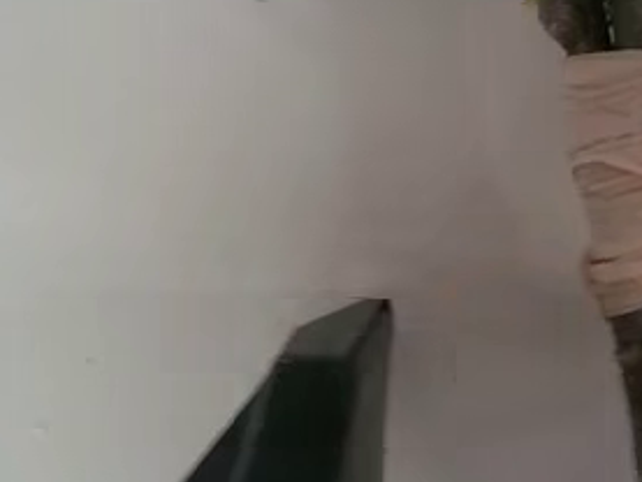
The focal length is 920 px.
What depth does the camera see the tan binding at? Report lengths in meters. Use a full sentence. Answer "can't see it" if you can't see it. Looking through the camera, the tan binding is about 0.085 m away.
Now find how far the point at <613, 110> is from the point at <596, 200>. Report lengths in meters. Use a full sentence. The vector from the point at <596, 200> to the point at <613, 110> has a length of 0.009 m.
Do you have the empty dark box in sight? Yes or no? no
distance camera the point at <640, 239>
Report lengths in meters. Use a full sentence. The picture puts the point at <640, 239> at a depth of 0.085 m.
